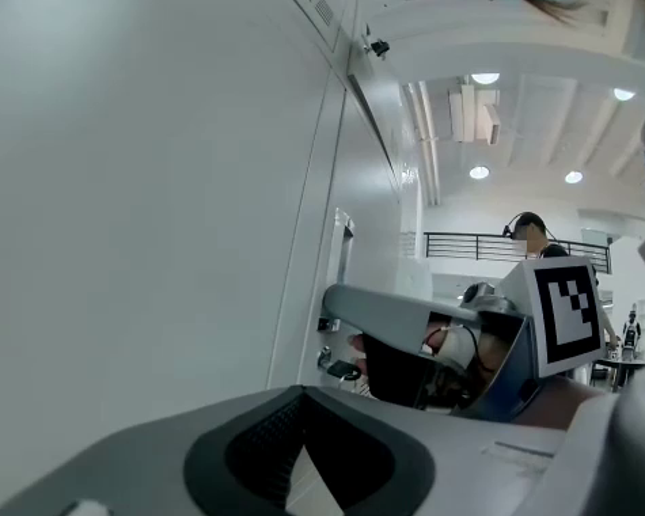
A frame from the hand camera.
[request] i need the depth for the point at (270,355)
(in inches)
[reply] 4.5 in
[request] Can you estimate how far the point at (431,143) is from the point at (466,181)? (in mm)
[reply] 2042 mm
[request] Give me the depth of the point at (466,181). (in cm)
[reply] 519.7 cm
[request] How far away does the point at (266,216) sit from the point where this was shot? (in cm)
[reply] 11.1 cm
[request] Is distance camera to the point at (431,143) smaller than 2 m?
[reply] No
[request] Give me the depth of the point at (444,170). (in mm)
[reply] 4905 mm
